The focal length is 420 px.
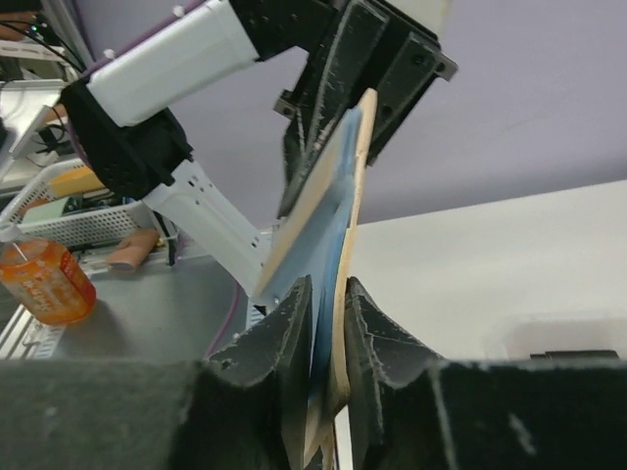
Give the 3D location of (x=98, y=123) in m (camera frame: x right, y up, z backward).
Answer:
(-0.202, 0.105, -0.406)

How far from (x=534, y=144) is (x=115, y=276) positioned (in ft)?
2.846

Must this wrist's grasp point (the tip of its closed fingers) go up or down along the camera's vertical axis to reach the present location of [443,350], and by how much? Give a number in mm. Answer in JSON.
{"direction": "down", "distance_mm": 149}

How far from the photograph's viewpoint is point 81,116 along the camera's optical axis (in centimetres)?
40.4

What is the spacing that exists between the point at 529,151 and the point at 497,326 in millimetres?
389

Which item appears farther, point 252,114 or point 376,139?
point 252,114

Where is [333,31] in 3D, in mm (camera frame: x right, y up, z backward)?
(12, 117, -244)

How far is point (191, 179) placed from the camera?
0.485 m

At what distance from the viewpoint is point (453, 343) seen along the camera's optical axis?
60.9 cm

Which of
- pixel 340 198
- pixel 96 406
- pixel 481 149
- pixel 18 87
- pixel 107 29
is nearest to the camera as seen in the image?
pixel 96 406

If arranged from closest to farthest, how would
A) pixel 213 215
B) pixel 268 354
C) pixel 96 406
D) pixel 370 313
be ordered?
pixel 96 406, pixel 268 354, pixel 370 313, pixel 213 215

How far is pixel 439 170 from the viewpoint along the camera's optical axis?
83.6 centimetres

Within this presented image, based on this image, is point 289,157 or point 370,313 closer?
point 370,313

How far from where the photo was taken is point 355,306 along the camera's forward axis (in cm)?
11.1

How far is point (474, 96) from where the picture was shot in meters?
0.742

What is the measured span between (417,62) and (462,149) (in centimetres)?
62.3

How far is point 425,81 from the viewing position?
0.794 feet

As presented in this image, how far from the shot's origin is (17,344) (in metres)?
0.761

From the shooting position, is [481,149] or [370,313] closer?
[370,313]

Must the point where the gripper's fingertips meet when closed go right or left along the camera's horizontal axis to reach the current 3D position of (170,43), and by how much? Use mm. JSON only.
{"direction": "left", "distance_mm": 122}

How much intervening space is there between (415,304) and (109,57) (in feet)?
1.736

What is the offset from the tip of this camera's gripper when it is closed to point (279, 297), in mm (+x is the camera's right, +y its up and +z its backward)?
(-21, -14, -63)

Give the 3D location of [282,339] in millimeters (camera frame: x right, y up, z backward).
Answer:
(-6, -22, -90)

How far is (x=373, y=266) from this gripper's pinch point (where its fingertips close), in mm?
617

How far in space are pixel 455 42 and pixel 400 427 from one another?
75.3cm

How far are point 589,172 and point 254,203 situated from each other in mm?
694

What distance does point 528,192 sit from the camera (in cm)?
87.5
